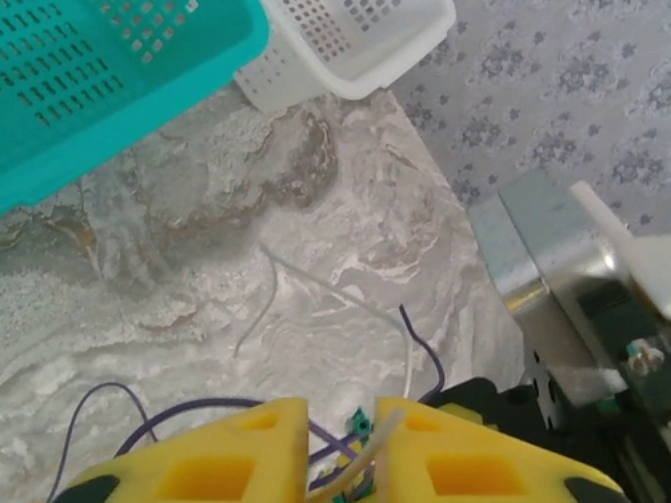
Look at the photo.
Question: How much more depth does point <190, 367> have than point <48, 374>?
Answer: From the camera, point <190, 367> is more distant than point <48, 374> by 53 millimetres.

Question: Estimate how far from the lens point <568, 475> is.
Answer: From where the picture was taken, point <568, 475> is about 65 millimetres away.

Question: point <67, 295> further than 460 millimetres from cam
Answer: no

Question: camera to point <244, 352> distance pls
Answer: Relative to the camera, point <244, 352> sits at a depth of 364 millimetres.

